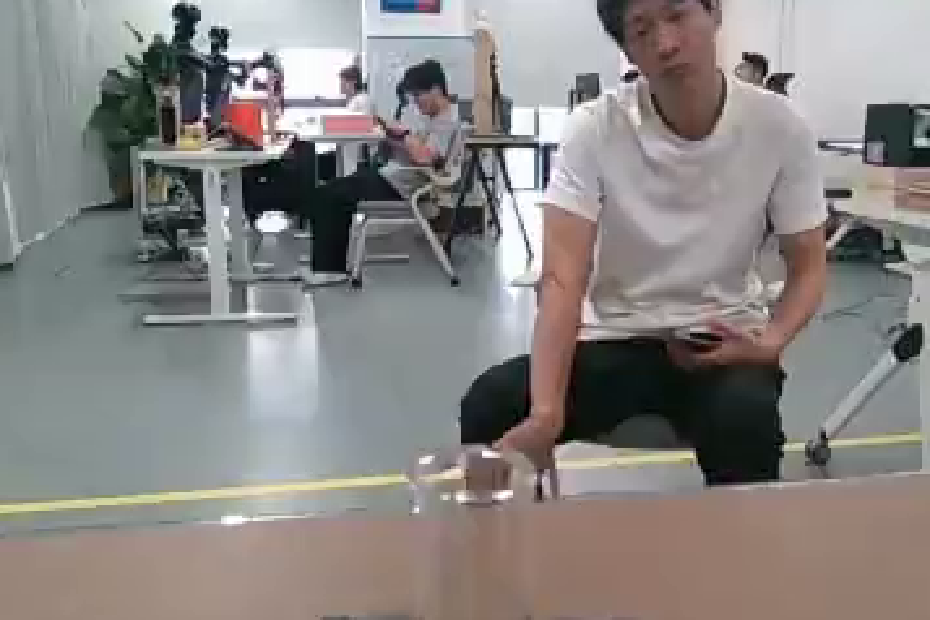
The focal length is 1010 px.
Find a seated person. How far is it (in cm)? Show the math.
Location: (670, 253)
Opposite edges: (543, 203), (827, 270)
Apparent size = √((827 − 543)² + (270 − 203)²) = 292 px
True size ≈ 47.8 cm
Depth = focal length × true size ÷ apparent size = 1010 × 47.8 ÷ 292 = 165.3 cm
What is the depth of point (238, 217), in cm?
517.8
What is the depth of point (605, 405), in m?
1.696
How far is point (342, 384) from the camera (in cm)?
354.5
